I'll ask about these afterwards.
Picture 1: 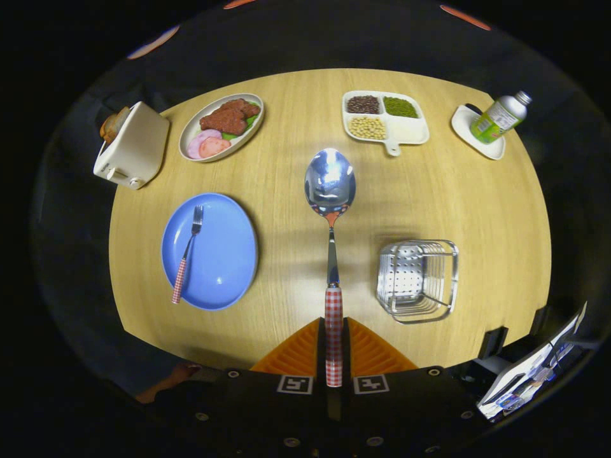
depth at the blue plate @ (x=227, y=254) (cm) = 31.8
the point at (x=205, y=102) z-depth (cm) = 42.1
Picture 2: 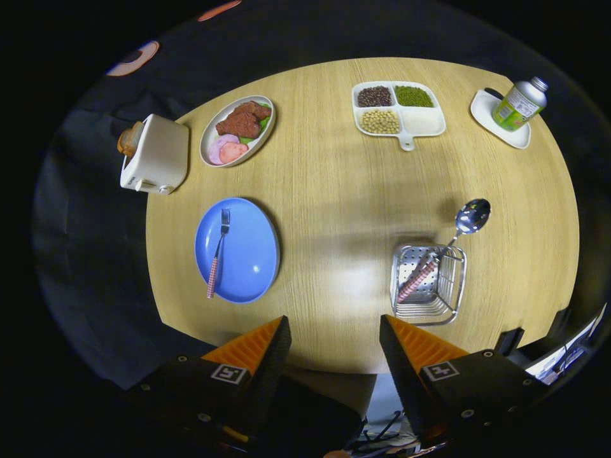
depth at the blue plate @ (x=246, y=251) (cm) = 36.8
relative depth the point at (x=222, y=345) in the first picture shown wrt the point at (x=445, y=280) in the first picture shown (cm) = 5.4
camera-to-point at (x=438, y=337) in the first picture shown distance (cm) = 24.0
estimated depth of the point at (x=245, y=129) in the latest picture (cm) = 37.1
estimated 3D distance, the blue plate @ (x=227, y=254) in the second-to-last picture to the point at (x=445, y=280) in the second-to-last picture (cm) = 34.5
